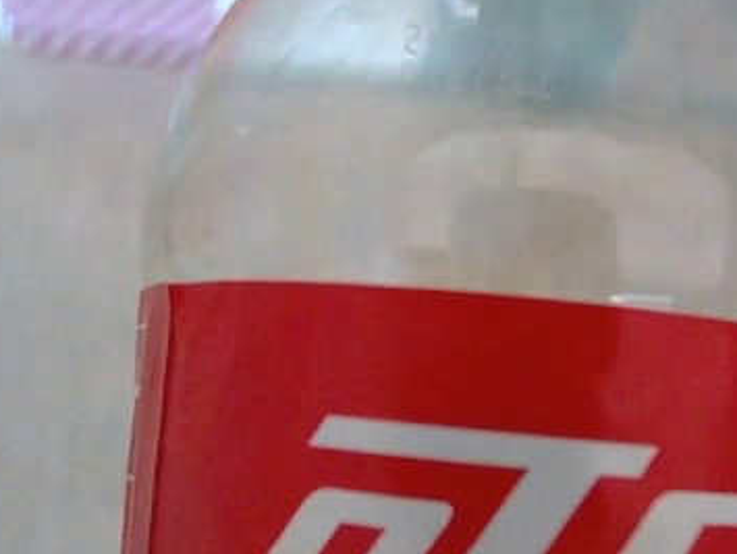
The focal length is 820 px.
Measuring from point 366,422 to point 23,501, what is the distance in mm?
272

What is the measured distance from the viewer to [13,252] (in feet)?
1.070

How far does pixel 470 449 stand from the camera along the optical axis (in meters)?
0.048

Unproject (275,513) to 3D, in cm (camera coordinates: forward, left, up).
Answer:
(5.1, 0.6, -1.5)

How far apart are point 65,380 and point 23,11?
0.161m

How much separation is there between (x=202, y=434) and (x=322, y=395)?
1.0 cm

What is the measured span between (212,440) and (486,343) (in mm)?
20

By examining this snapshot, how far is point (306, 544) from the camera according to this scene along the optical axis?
50mm

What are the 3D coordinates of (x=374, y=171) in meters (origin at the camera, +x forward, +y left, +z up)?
(0.063, -0.001, 0.008)

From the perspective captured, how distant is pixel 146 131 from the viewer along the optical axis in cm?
35.4

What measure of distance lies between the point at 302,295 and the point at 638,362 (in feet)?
0.071

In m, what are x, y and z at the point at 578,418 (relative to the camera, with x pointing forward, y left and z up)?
(0.048, -0.013, -0.009)

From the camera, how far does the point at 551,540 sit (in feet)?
0.155

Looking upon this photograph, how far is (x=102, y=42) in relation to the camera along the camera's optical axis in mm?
370

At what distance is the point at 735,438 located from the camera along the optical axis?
50 millimetres

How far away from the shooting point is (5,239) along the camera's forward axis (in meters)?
0.328

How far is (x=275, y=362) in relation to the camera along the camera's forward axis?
0.174 ft
